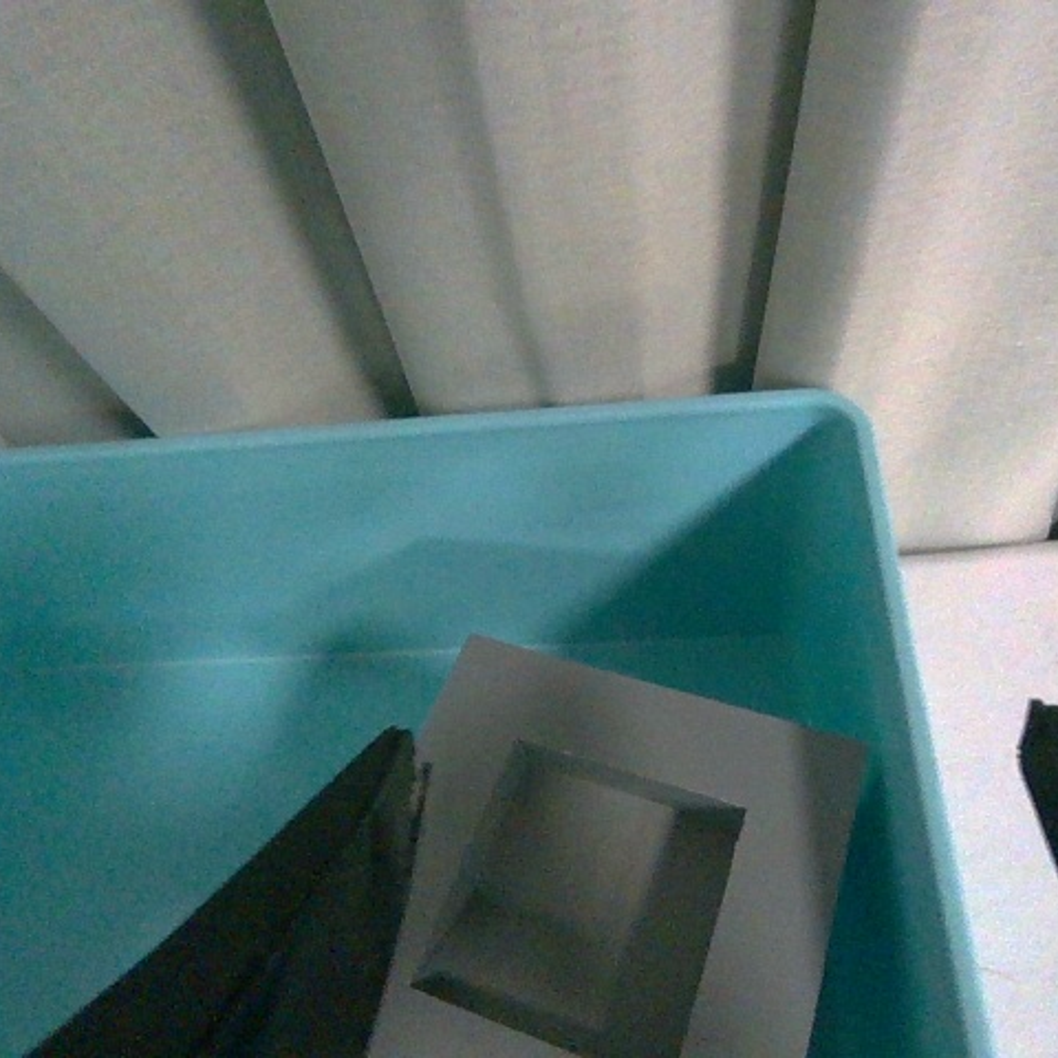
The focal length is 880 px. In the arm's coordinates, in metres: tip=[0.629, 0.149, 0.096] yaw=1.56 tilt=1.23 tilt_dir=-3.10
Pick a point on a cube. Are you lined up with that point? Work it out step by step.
Cube: pixel (611, 884)
Spot straight below the gripper: (711, 932)
Offset right in the image ≈ -0.019 m
Offset up in the image ≈ 0.010 m
Image right, in the arm's axes = (cos(yaw), sin(yaw)) = (cos(1.56), sin(1.56)) = (0.011, 1.000)
Image up, in the arm's axes = (-sin(yaw), cos(yaw)) = (-1.000, 0.011)
Move = offset right × image right + offset up × image up = -0.019 × (0.011, 1.000) + 0.010 × (-1.000, 0.011) = (-0.010, -0.019) m
Target = tip + move = (0.629, 0.149) + (-0.010, -0.019) = (0.619, 0.130) m
Distance to move = √((-0.010)² + (-0.019)²) = 0.021 m
Lined up (within 0.02 m)? 0.021 ≥ 0.02, so no
